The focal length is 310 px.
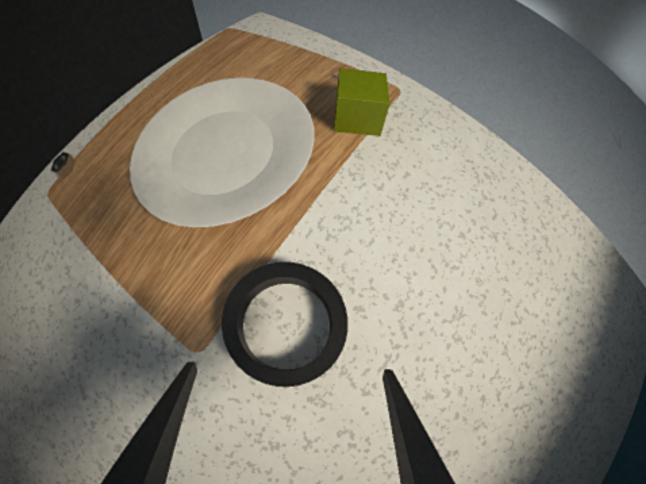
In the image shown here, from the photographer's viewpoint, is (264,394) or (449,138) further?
(449,138)

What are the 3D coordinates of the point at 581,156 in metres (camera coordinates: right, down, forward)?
(1.738, -0.586, 1.489)

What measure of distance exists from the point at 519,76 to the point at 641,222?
141.4 cm

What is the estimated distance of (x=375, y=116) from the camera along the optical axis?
0.310 metres

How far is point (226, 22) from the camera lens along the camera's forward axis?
181.2 centimetres

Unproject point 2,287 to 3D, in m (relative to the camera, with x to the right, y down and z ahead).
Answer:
(-0.435, 0.059, 0.248)

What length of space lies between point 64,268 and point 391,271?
0.363 metres

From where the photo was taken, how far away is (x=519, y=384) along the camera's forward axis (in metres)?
0.240

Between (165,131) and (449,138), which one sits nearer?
(165,131)

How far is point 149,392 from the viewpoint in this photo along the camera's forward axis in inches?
8.96

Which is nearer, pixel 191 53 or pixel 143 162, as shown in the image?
pixel 143 162

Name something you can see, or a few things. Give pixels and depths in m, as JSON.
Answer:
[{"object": "plate", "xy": [220, 152], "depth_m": 0.319}, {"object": "block", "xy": [361, 102], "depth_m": 0.291}, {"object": "nut", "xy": [65, 168], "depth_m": 0.300}]

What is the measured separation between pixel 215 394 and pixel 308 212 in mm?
191

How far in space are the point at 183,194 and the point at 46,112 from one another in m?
0.536

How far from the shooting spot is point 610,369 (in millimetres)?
241

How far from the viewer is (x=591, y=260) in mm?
294

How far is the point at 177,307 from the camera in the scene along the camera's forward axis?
0.848 ft

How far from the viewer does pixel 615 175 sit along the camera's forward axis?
1.470m
